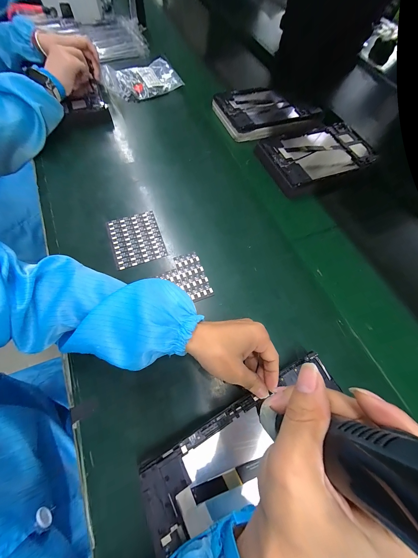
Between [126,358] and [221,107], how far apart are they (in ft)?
1.893

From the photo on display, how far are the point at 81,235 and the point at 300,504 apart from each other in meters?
0.466

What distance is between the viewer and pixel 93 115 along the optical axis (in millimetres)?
466

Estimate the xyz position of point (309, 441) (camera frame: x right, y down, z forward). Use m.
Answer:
(0.053, 0.086, 0.110)

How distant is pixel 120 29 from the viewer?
25.79 inches

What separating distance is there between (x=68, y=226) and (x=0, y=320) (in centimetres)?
26.3

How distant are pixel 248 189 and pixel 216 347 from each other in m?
0.376

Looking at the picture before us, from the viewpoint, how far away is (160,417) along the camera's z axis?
25.7 centimetres

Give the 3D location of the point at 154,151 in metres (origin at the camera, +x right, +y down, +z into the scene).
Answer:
(-0.119, -0.278, 0.452)

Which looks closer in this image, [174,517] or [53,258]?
[174,517]

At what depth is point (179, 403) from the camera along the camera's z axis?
266 mm

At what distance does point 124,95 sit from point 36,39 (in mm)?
188

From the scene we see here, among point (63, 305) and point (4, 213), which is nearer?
point (63, 305)

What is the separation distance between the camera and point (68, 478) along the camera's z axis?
0.288 meters

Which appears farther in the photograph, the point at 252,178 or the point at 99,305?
the point at 252,178

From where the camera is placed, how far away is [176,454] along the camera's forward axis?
22.1cm

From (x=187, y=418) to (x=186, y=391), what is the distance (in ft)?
0.100

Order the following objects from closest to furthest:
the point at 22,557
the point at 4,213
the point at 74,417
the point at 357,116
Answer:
the point at 22,557 → the point at 74,417 → the point at 4,213 → the point at 357,116

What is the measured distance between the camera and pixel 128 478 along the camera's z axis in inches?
9.15

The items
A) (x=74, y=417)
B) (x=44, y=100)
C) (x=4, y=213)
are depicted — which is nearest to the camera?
(x=74, y=417)

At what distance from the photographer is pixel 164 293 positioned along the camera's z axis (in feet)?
0.809

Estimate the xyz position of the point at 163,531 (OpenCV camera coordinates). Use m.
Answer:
(-0.044, 0.241, 0.198)

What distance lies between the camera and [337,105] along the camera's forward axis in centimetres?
100.0
